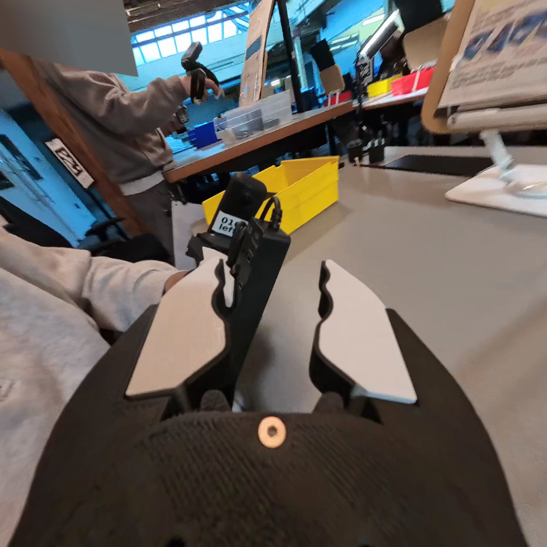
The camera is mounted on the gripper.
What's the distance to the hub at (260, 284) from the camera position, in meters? Around 0.165 m.
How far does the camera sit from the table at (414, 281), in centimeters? Around 31.0 cm.
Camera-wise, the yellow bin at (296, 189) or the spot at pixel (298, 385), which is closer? The closer one is the spot at pixel (298, 385).
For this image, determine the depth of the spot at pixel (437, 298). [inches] The spot at pixel (437, 298) sits about 11.0 in away.
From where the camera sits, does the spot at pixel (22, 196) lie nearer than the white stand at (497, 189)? nope
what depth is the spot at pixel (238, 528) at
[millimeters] I'd say 38 mm.
